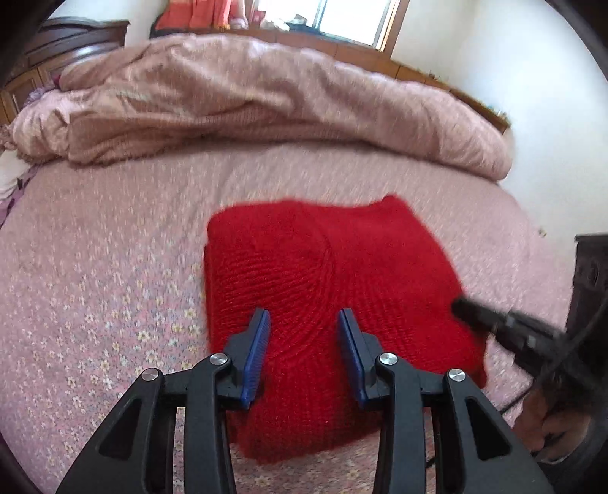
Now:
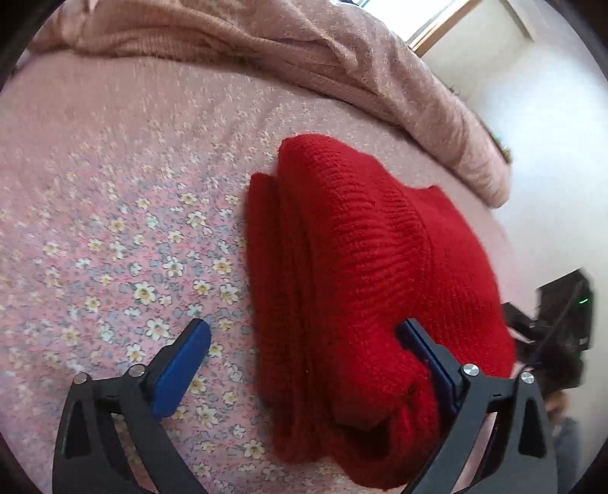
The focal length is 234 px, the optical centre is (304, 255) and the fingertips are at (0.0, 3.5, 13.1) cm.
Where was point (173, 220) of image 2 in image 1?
[158, 290]
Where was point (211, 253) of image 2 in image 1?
[182, 306]
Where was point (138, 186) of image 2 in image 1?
[136, 272]
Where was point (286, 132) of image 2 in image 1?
[240, 196]
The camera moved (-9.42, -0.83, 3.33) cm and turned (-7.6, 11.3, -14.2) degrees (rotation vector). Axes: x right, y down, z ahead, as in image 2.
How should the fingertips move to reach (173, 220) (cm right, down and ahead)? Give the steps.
Same point in image 1: (158, 290)
Lens distortion: too large to triangulate
Depth by eye: about 12.6 cm
Right of the camera: about -8.0 cm
Down from the camera: about -2.1 cm
Offset = (right, down, depth) - fingertips = (-8.0, -2.1, 12.6) - (0.0, 3.5, 13.1) = (-8.0, -5.6, -0.5) cm
Between the fingers? no
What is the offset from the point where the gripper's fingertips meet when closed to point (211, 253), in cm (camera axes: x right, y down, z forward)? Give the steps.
Same point in image 1: (182, 306)
Lens distortion: too large to triangulate
Depth by eye: about 12.9 cm
Right of the camera: about -5.5 cm
Down from the camera: about -0.1 cm
Offset = (right, down, depth) - fingertips = (-5.5, -0.1, 12.9) - (0.0, 3.5, 13.1) = (-5.5, -3.6, -0.2) cm
Between the fingers? no
